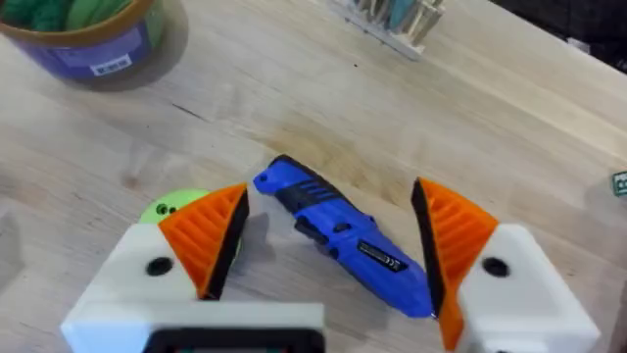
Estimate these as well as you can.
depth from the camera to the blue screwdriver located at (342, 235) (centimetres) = 29
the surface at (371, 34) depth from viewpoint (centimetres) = 43
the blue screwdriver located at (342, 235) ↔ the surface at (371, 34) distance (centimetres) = 26
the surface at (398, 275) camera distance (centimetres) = 29
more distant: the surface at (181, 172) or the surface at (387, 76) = surface at (387, 76)
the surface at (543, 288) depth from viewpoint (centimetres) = 11
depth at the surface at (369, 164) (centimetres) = 39
